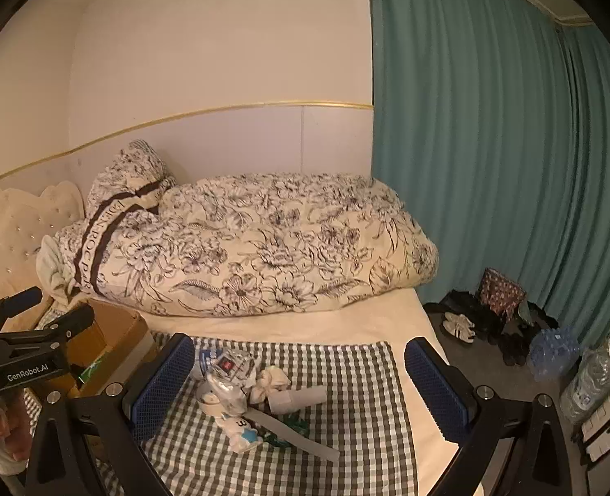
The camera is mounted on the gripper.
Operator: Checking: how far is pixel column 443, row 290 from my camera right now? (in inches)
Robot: 58.6 in.
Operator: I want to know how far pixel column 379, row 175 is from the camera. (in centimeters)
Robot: 121.5 cm or so.
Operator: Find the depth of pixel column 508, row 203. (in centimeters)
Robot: Maybe 118.7 cm.
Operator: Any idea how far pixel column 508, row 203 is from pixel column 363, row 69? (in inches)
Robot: Approximately 45.2 in.
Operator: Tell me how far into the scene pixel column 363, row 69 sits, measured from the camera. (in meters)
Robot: 0.951 m, roughly.
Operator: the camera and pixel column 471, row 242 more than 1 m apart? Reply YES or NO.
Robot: YES
